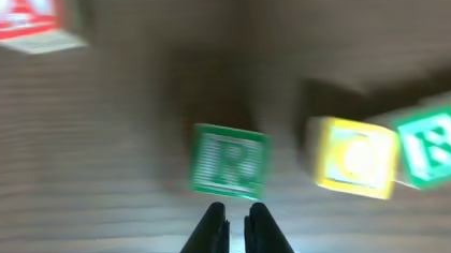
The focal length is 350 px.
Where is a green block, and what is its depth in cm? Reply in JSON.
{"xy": [438, 163], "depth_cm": 14.7}
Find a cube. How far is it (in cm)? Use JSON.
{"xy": [354, 146], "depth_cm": 14.7}
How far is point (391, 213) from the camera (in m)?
0.18
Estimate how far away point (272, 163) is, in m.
0.17
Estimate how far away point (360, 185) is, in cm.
14.6
